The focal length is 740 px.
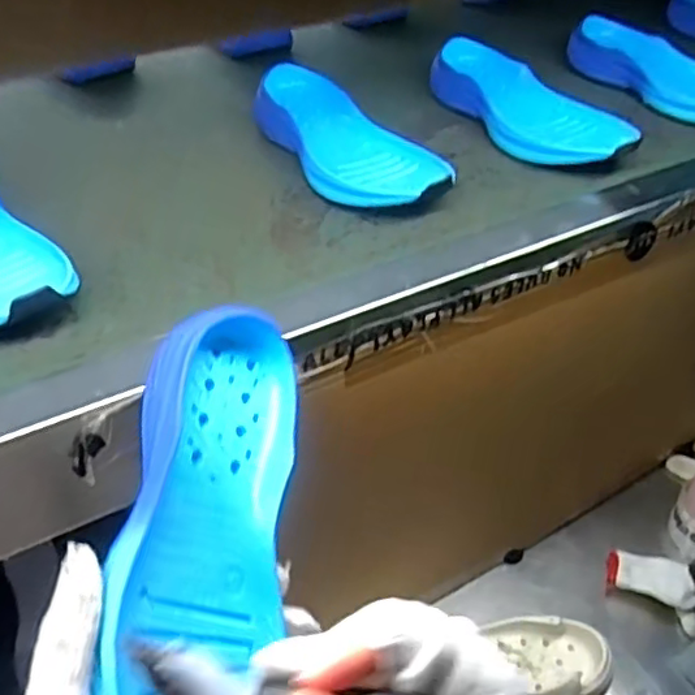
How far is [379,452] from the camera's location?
2.165 ft

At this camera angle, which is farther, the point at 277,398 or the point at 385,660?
the point at 277,398

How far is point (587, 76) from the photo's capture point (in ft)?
2.670

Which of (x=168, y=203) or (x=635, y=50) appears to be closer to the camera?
(x=168, y=203)

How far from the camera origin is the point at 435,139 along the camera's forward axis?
691 millimetres

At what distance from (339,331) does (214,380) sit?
11.9cm

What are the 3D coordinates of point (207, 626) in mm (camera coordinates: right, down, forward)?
(-66, 131, 347)

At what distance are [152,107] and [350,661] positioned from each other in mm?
651

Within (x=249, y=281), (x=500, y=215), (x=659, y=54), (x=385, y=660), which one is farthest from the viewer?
(x=659, y=54)

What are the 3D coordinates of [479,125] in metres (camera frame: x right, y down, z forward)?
(0.128, -0.215, 0.715)

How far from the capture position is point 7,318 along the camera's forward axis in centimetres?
43.6

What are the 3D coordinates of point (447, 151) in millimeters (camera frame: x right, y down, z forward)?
(91, -178, 672)

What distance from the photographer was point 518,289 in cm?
55.8

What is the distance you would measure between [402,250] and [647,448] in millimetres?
498

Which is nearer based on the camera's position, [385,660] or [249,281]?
[385,660]

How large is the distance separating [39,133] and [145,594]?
0.514 metres

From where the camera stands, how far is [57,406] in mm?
417

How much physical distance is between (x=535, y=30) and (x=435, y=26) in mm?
122

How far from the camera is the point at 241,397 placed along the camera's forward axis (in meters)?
0.403

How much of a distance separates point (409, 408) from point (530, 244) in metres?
0.185

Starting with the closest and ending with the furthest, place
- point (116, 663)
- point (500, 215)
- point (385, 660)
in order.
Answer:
1. point (385, 660)
2. point (116, 663)
3. point (500, 215)

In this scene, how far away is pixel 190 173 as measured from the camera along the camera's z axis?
0.641 m

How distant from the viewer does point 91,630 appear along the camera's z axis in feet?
1.015
